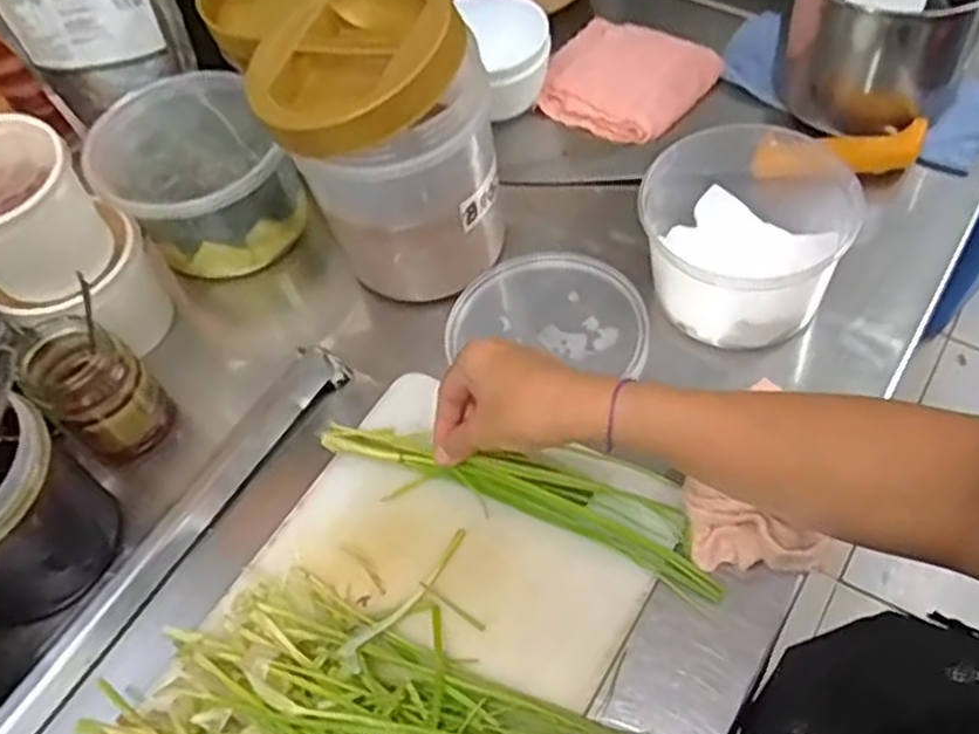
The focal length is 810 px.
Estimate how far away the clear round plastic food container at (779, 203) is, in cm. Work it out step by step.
Endpoints: (637, 216), (865, 216)
True size ≈ 16.3 cm
Size in the image = 865 - 637 = 228 px
Distance = focal length · true size / size in the image = 810 · 16.3 / 228 = 57.9 cm
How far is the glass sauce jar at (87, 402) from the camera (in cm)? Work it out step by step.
Endpoints: (36, 331), (154, 449)
True size ≈ 11.4 cm
Size in the image = √((154 - 36)² + (449 - 331)²) = 167 px
Distance = focal length · true size / size in the image = 810 · 11.4 / 167 = 55.3 cm
